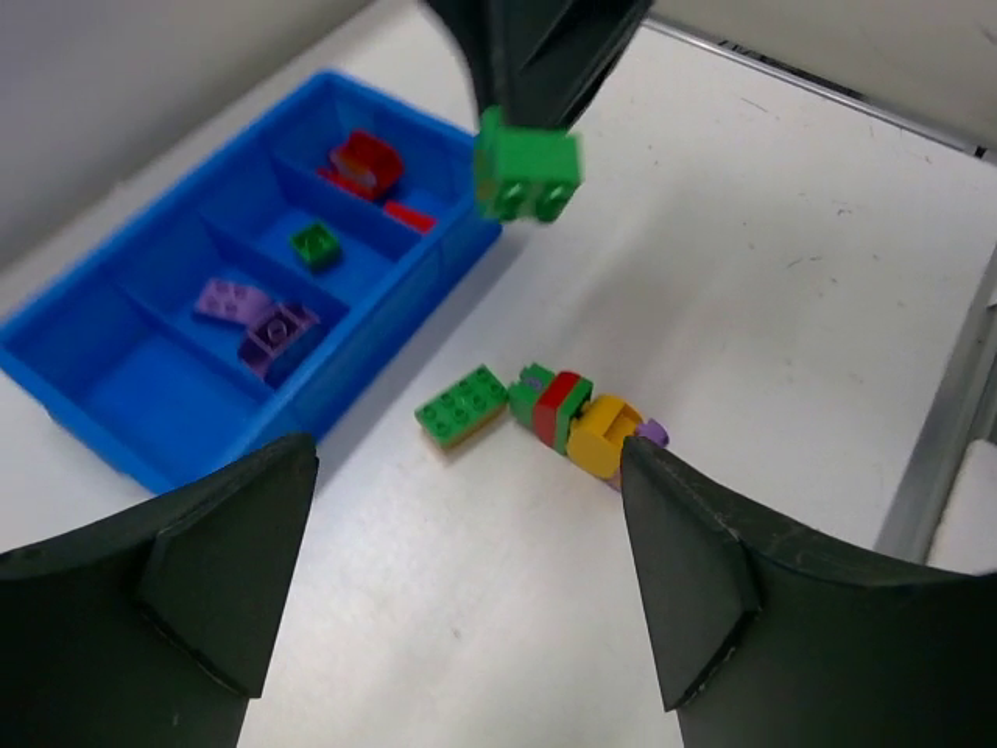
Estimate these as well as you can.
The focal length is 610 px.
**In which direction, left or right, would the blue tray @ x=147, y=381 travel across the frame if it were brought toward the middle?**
Right

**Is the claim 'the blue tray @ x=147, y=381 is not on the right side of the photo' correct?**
Yes

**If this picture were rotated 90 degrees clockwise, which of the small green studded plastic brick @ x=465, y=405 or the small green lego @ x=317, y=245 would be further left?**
The small green studded plastic brick

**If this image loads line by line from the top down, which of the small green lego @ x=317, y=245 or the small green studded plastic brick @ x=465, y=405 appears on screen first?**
The small green lego

